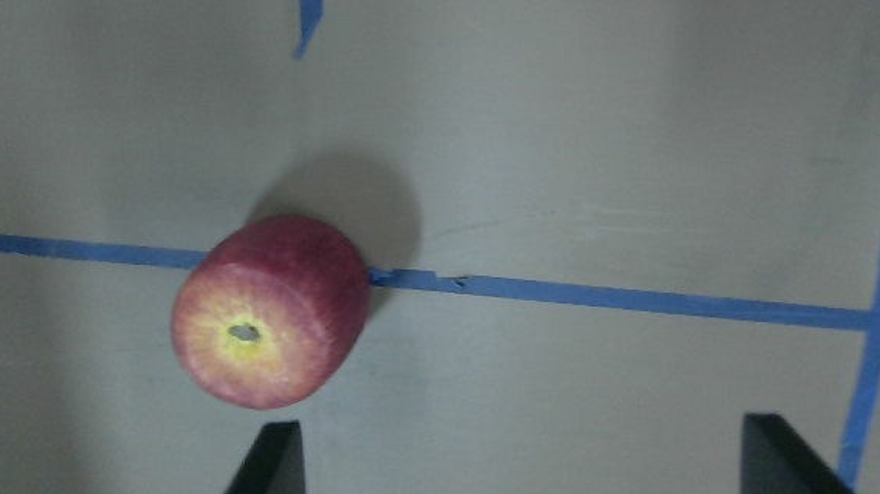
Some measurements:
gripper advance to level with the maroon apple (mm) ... 115
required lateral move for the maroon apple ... left
